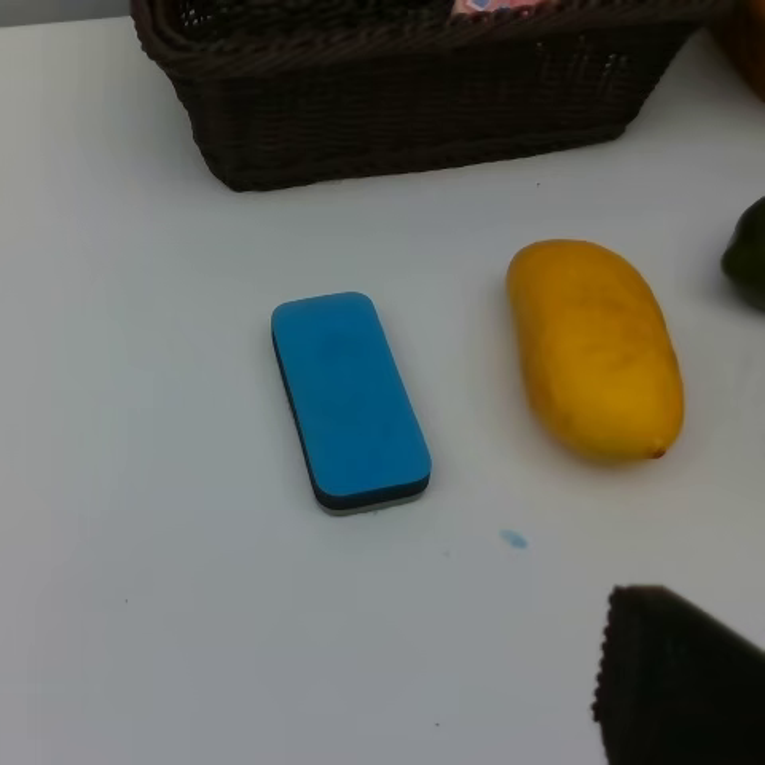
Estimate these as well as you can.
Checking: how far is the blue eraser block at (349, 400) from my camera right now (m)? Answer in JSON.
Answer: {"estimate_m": 0.417}
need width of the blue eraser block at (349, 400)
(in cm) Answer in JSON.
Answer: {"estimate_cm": 5.0}
